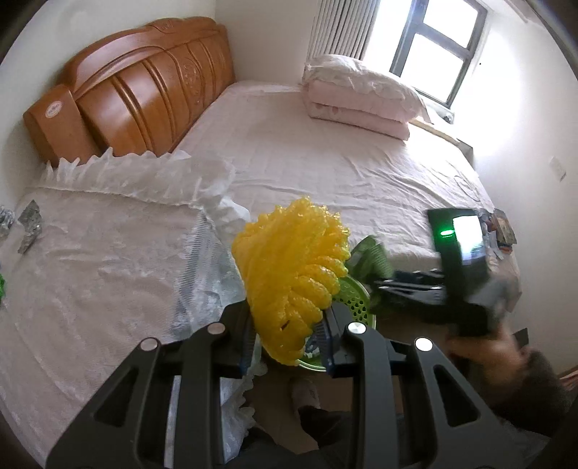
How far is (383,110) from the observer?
3.339 ft

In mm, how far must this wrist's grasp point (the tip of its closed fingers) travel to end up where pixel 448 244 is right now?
139

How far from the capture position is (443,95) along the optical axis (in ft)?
5.87

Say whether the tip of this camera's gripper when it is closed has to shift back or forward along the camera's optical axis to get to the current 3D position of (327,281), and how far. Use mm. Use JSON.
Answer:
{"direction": "back", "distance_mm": 39}

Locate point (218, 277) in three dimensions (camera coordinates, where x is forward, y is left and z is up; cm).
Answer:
(33.1, 10.3, -6.5)

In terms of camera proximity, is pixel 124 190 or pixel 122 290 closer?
pixel 122 290

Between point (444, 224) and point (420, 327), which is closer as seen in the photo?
point (444, 224)

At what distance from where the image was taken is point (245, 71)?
54.28 inches

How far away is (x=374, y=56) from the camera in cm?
158.8

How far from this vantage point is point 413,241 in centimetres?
70.1

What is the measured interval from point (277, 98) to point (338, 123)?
0.44 meters

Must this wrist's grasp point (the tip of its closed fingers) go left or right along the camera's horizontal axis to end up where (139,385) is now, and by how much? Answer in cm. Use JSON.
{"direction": "left", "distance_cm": 4.2}

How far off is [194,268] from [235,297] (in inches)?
6.72

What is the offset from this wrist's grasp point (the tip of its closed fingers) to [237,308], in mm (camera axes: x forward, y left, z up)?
(-39, 20, 3)

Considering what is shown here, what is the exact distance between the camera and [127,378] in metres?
0.04

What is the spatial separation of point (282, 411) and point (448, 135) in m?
2.27

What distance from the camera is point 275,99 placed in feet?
4.01

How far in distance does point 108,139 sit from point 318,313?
706 millimetres

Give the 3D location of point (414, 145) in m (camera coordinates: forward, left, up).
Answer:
(1.172, -0.836, 0.578)

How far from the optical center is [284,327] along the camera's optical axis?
8.4 centimetres

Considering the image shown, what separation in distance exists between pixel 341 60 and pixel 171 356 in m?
1.43

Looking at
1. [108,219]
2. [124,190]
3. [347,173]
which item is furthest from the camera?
[347,173]

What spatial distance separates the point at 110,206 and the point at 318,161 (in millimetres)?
800

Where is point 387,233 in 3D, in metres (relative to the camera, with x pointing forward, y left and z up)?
(0.710, -0.354, 0.006)

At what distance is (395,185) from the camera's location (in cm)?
89.0

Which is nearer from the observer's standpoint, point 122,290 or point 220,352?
point 220,352

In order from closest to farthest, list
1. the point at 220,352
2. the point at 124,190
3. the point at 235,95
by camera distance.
the point at 220,352 → the point at 124,190 → the point at 235,95
